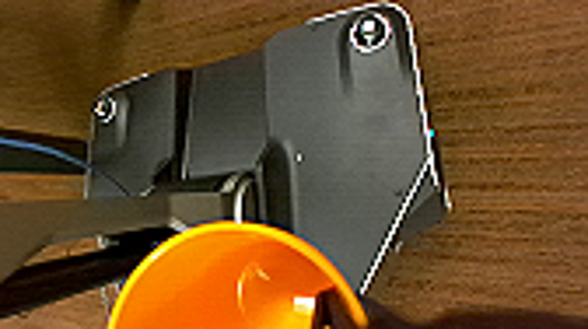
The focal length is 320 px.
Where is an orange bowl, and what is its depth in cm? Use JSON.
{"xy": [236, 281], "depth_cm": 16.2}
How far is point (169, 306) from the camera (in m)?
0.142
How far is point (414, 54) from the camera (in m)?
0.432
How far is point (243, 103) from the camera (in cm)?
56.8
